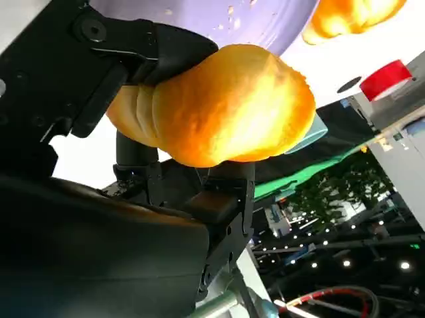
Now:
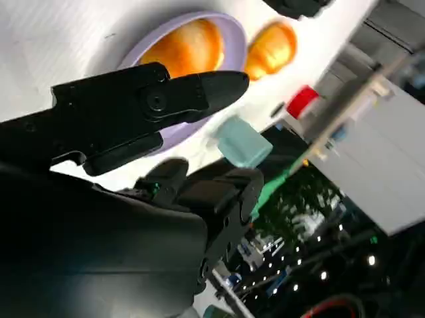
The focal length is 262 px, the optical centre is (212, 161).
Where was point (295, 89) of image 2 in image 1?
[382, 63]
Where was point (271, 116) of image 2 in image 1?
[339, 91]
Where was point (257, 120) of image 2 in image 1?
[319, 93]
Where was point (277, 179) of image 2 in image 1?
[324, 163]
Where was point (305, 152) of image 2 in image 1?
[368, 140]
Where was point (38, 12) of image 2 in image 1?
out of view
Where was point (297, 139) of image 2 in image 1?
[362, 123]
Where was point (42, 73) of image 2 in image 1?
out of view
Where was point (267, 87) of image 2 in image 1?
[343, 52]
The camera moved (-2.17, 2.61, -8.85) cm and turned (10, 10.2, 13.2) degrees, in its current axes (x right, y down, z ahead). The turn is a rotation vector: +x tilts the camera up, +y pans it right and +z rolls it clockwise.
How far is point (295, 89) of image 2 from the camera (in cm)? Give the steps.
In image 1: (382, 63)
Lens distortion: small
Without the rotation = (382, 63) rotated by (-10, -10.2, -13.2) degrees = (298, 92)
Disparity in x = 298 − 295 = 3 px, too small to triangulate
Depth by eye ≈ 69.3 cm
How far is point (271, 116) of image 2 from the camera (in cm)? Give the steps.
In image 1: (339, 91)
Lens distortion: small
Without the rotation = (339, 91) rotated by (-10, -10.2, -13.2) degrees = (270, 121)
Disparity in y = 121 − 116 = 5 px, too small to triangulate
Depth by eye ≈ 74.4 cm
